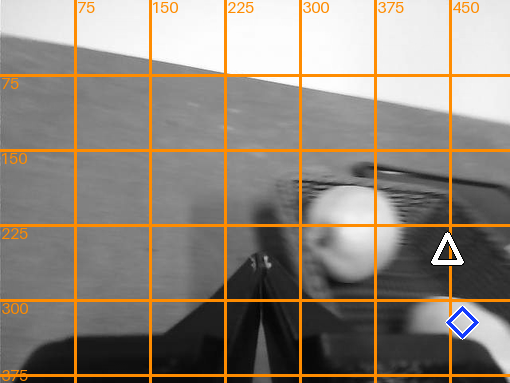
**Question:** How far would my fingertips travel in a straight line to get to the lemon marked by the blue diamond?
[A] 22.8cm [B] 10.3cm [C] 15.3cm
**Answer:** [C]

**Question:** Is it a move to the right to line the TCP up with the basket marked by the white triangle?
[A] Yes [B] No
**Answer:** [A]

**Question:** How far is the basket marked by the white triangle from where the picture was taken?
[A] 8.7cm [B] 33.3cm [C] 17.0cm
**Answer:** [B]

